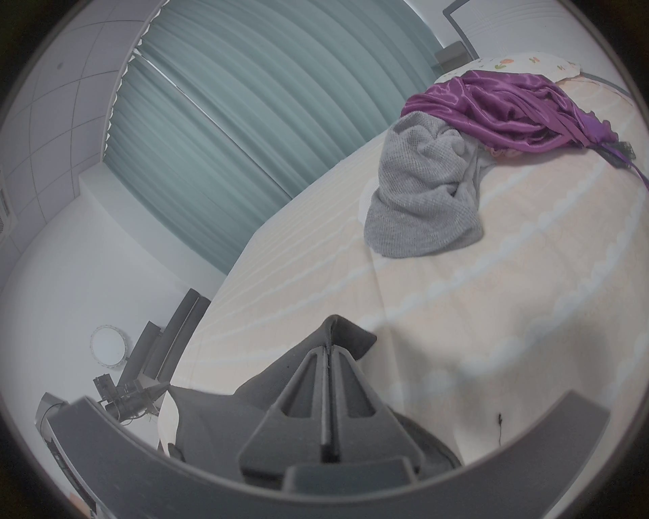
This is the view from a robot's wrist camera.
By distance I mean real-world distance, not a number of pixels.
Straight-line distance, the spot at 471,358 to the spot at 449,247: 110mm.
Looking at the spot at 356,194 and the spot at 416,254, what sits nearer the lens is the spot at 416,254.
The direct distance between the spot at 416,254 and the spot at 356,194 works out to 297mm.
The estimated distance from the spot at 253,274 to the spot at 196,138 is 1500mm.
The depth gap between the spot at 449,247 and the farther spot at 170,275 is 1585mm.
In this image, the depth of the spot at 253,274 is roughly 589mm.
The spot at 196,138 is at a depth of 1118mm.
The scene depth at the spot at 471,358 is 93mm.
